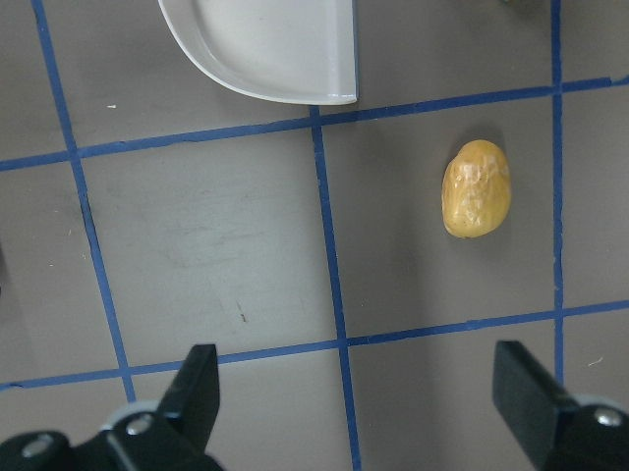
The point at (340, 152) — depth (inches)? 18.0 inches
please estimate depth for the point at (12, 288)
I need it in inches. 18.7 inches
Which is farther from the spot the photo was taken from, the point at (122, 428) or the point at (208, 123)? the point at (208, 123)
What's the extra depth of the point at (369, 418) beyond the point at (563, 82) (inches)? 2.9 inches
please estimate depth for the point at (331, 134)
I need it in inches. 17.9 inches
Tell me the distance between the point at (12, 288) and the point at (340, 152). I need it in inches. 14.5 inches
